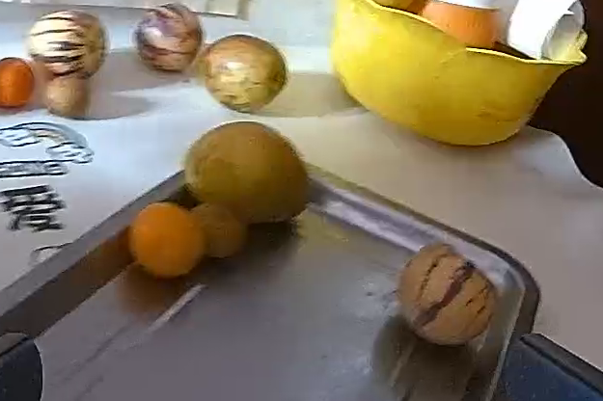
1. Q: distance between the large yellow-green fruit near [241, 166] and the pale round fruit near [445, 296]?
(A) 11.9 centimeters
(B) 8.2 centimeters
(A) 11.9 centimeters
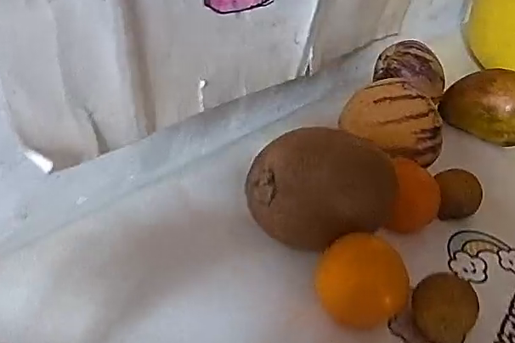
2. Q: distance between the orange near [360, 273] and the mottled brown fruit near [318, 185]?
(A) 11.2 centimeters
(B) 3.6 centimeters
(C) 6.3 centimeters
(B) 3.6 centimeters
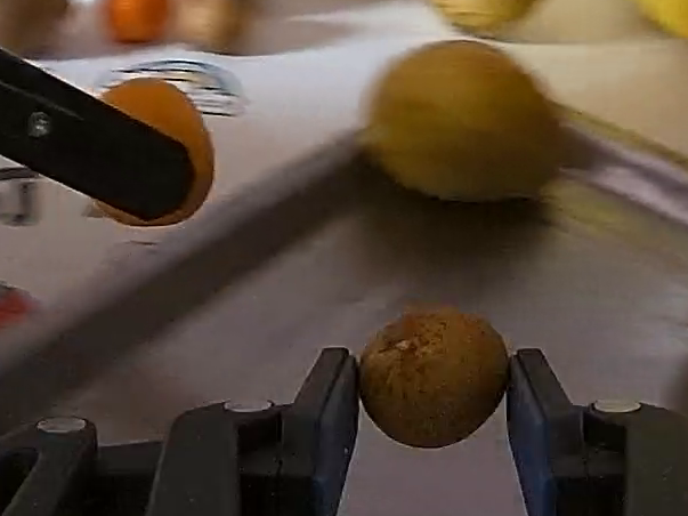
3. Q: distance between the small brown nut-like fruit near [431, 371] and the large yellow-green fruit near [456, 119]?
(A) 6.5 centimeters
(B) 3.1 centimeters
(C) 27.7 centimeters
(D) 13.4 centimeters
(D) 13.4 centimeters
